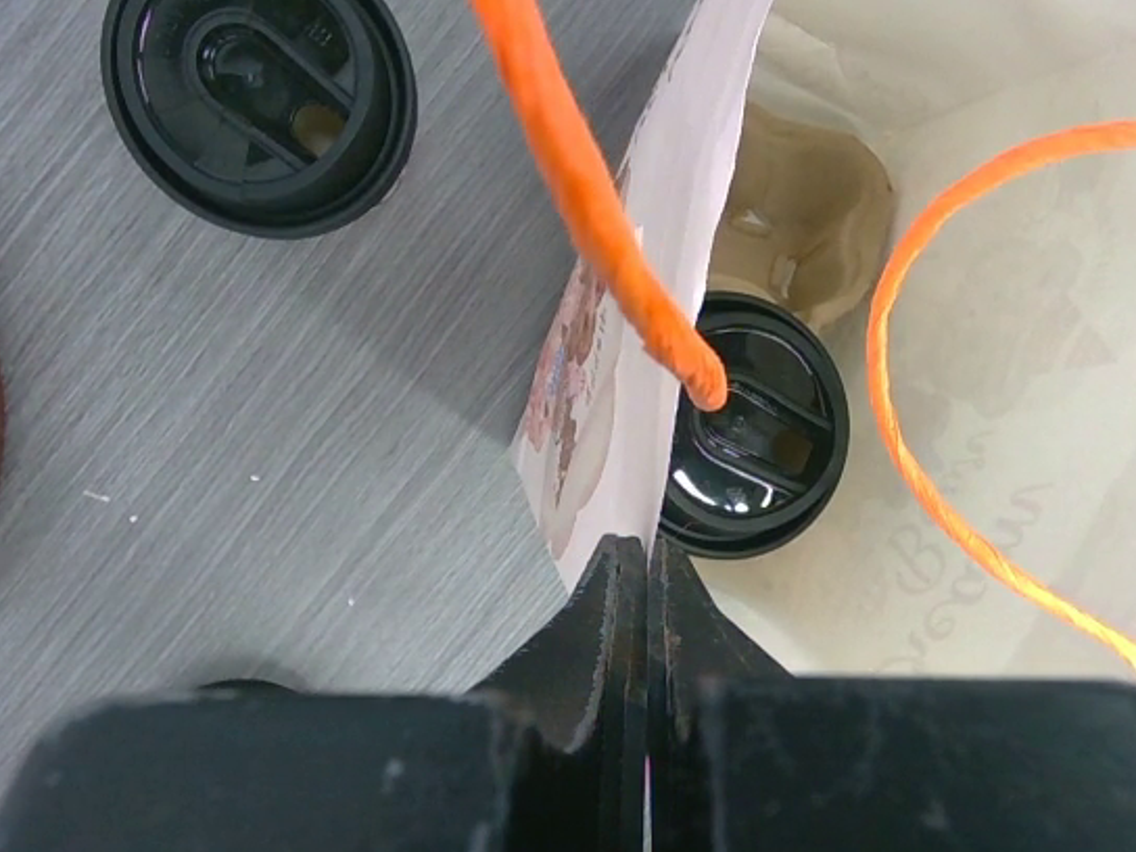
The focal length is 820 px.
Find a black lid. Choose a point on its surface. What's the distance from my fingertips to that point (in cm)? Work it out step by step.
Where the fingertips would meet: pixel (643, 552), depth ≈ 14.9 cm
Black lid: pixel (257, 76), depth ≈ 23.7 cm
Forward = object depth - fingertip depth = 23.7 - 14.9 = 8.8 cm
Right of the fingertips ≈ -11.4 cm
Down from the fingertips ≈ -12.8 cm
Straight-line distance = sqrt(forward^2 + right^2 + down^2) = sqrt(8.8^2 + (-11.4)^2 + (-12.8)^2) = 19.3 cm
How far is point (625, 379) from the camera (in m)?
0.162
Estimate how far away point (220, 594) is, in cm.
38.1
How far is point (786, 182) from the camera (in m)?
0.366
